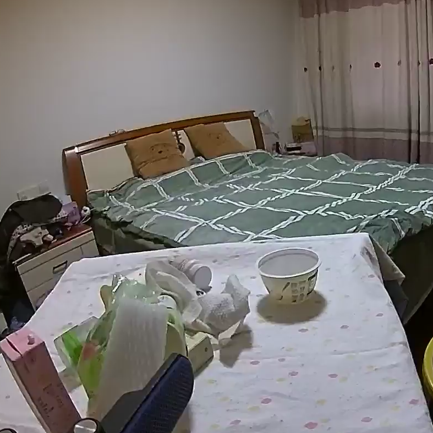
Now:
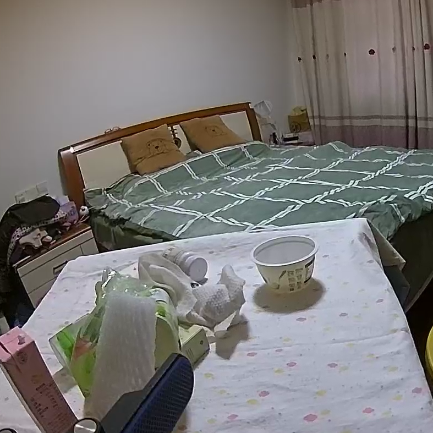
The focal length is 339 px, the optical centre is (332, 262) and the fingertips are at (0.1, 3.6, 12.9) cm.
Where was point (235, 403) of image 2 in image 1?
[237, 409]
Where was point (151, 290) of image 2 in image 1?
[158, 297]
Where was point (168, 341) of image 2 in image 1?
[175, 348]
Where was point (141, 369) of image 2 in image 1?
[149, 374]
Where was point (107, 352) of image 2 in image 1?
[115, 357]
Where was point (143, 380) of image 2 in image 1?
[145, 382]
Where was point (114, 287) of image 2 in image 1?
[124, 293]
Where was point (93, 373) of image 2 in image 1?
[100, 376]
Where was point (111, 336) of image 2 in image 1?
[121, 342]
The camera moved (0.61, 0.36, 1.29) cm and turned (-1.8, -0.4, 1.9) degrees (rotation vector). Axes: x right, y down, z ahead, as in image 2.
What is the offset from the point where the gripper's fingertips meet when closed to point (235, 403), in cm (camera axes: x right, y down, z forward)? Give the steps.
Same point in image 1: (237, 409)
Lens distortion: too large to triangulate
Estimated depth ≈ 28.5 cm
Right of the camera ≈ -9.0 cm
Down from the camera ≈ 13.0 cm
Offset = (right, down, depth) - fingertips = (-9.0, 13.0, 28.5) - (0.1, 3.6, 12.9) = (-9.1, 9.4, 15.6) cm
Would closing now pinch that exact spot? no
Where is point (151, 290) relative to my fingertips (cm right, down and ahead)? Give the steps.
Same point in image 1: (158, 297)
Lens distortion: too large to triangulate
Estimated depth ≈ 31.3 cm
Right of the camera ≈ -18.7 cm
Down from the camera ≈ 2.8 cm
Offset = (right, down, depth) - fingertips = (-18.7, 2.8, 31.3) - (0.1, 3.6, 12.9) = (-18.8, -0.8, 18.4) cm
Would closing now pinch that exact spot? no
